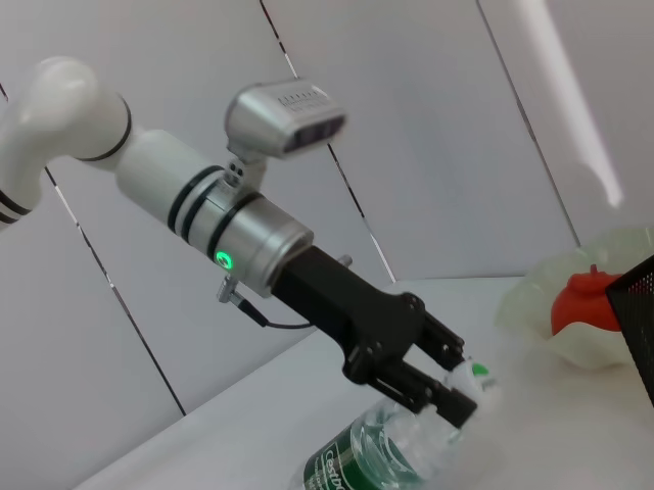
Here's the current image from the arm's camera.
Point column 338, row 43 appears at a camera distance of 0.881 m.
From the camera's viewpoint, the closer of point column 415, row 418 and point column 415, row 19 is point column 415, row 418.
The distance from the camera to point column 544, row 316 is 0.568 m.
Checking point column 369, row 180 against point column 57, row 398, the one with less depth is point column 57, row 398.
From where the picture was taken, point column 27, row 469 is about 0.825 m away.
